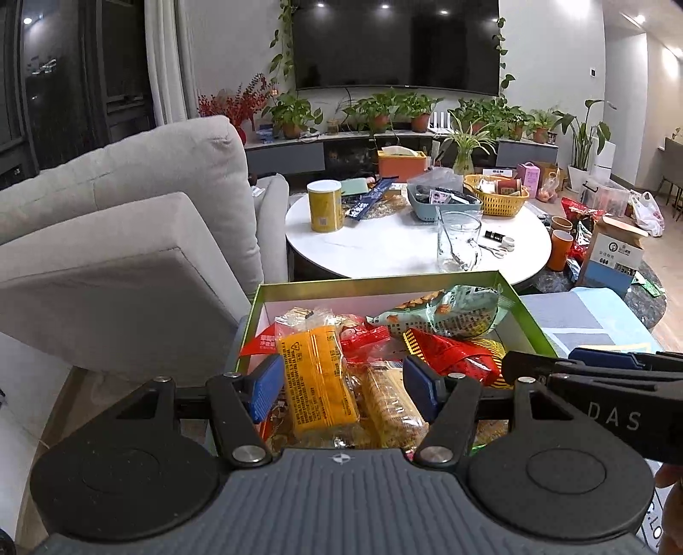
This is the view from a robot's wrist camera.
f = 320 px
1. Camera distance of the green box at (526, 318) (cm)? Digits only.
28.1
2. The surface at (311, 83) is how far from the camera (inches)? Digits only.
76.4
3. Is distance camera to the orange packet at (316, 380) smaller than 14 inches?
Yes.
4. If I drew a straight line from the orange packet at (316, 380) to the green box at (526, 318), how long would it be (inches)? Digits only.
8.6
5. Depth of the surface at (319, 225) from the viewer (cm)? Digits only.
80.0
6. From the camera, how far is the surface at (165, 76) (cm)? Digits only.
145.7
